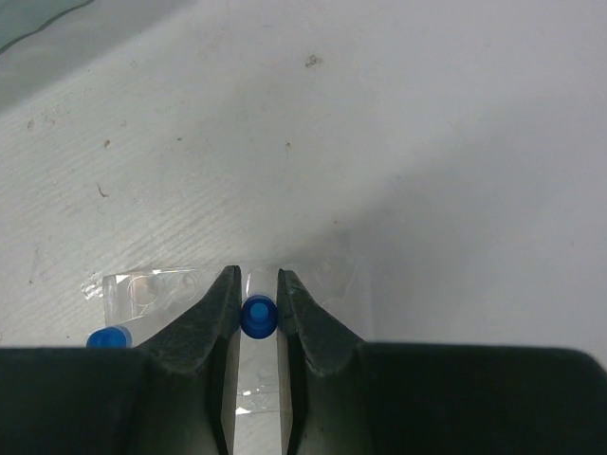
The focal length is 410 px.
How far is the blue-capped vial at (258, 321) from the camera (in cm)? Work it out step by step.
Physical span ≈ 1.3 cm
Edges: (258, 295), (258, 338)
Apparent span = 338 − 295 = 43 px
Distance from the camera = focal length × physical span / apparent span = 410 × 1.3 / 43 = 12.4 cm
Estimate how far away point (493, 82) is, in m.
0.25
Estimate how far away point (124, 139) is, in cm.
24.0
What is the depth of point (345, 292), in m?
0.24
